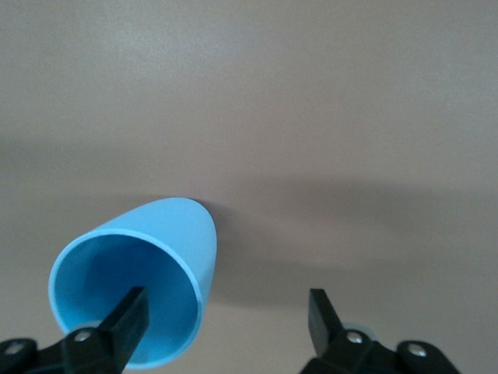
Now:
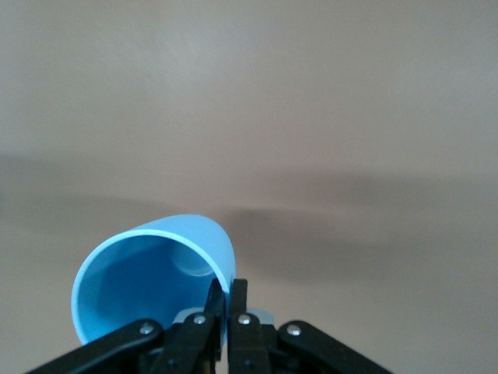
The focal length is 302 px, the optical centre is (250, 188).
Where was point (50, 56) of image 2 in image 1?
out of view
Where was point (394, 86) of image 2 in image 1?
[403, 22]
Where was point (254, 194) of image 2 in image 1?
[213, 162]
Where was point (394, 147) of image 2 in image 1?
[399, 107]
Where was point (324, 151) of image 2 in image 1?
[306, 108]
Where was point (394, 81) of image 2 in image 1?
[403, 15]
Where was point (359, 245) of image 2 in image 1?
[347, 236]
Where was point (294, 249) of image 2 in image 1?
[263, 238]
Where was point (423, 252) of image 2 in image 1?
[429, 250]
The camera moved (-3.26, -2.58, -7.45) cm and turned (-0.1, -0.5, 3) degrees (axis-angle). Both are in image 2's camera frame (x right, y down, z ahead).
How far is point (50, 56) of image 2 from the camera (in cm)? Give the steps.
Match in image 1: out of view, so can't triangulate
Depth ≈ 29.0 cm
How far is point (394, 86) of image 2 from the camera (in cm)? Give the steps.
Match in image 1: (403, 22)
Lens distortion: small
With the camera's turn undone = (403, 22) rotated by (0.1, 0.5, -3) degrees = (397, 13)
Shift in y = 13 - 86 = -73 px
Pixels from centre = 13 - 188 = -175 px
Depth = (focal length × move down - pixels from centre × move ahead) / shift = (302 × (-2.58) - (-175) × (-7.45)) / (-73) = (-779.16 - 1303.75) / (-73) = -2082.91 / (-73) = 28.5 cm
